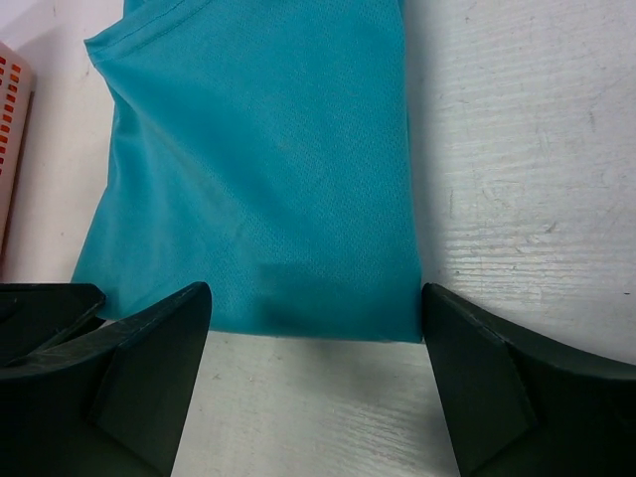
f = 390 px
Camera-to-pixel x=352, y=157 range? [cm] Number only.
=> 14.9
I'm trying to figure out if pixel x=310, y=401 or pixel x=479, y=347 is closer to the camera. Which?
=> pixel x=479, y=347
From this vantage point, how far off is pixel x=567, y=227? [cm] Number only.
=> 12.9
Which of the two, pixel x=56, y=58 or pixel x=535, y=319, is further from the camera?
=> pixel x=56, y=58
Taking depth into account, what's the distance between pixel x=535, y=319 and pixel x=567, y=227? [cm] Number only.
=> 3.3
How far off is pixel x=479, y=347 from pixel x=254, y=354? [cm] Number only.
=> 12.4
